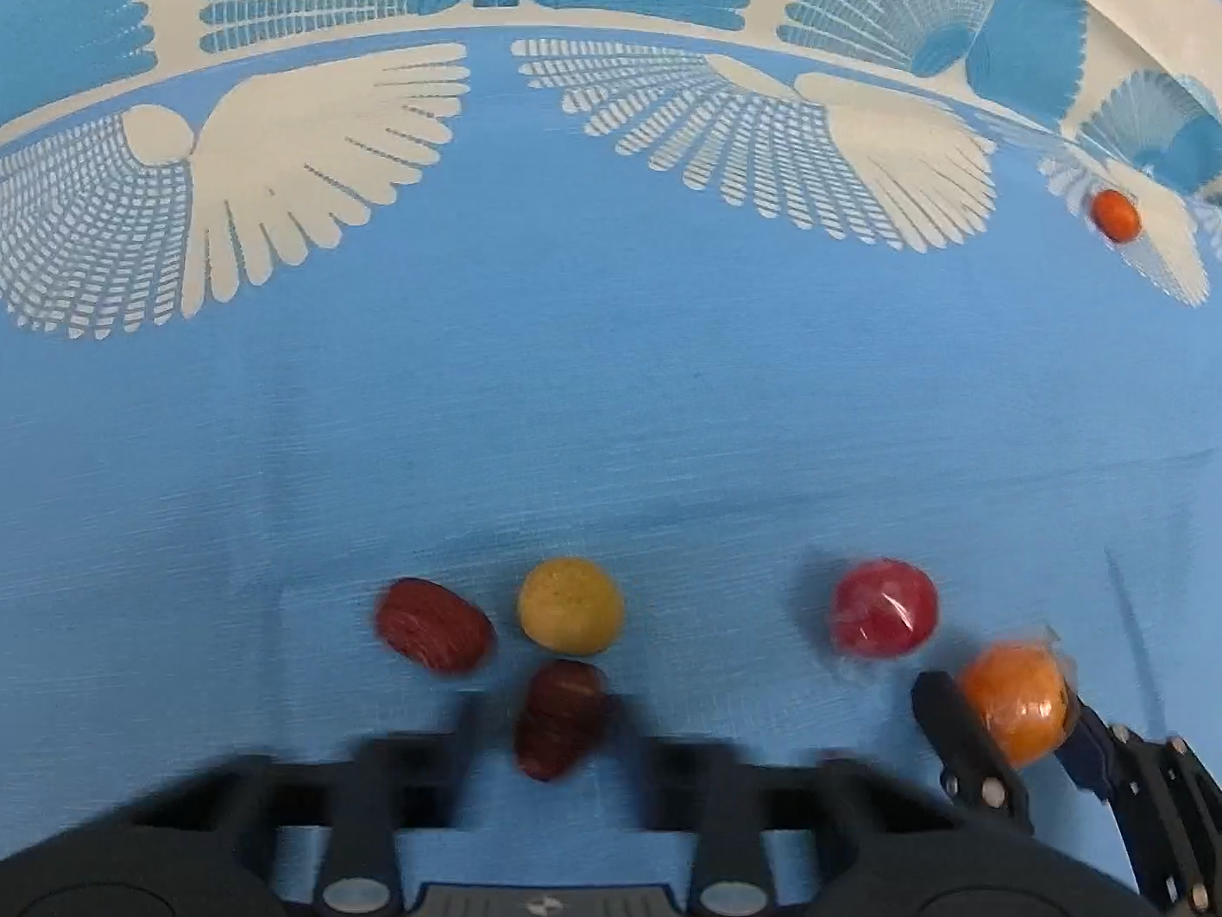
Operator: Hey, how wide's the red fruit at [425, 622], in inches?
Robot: 0.8 inches
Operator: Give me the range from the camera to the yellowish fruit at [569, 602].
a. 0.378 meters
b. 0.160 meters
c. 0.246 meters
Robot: b.
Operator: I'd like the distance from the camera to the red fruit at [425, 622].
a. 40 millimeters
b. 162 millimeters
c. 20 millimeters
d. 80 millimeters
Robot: b.
